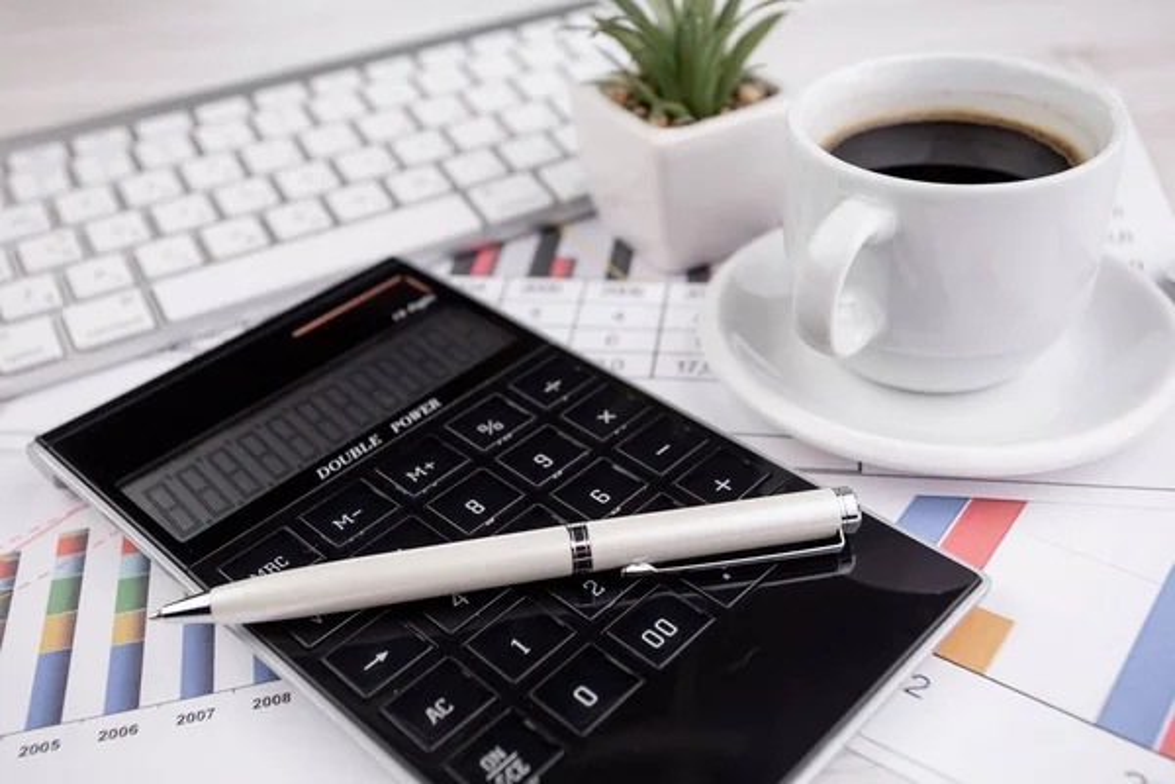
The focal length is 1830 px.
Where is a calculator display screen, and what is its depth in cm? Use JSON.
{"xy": [314, 420], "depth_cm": 42.2}
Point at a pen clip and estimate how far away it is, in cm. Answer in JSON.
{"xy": [739, 561], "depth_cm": 37.5}
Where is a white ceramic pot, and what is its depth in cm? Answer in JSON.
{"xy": [682, 177], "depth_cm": 46.6}
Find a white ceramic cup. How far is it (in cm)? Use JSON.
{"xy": [944, 238], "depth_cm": 38.7}
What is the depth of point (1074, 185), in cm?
38.3
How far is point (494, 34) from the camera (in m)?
0.600
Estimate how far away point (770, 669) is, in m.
0.354
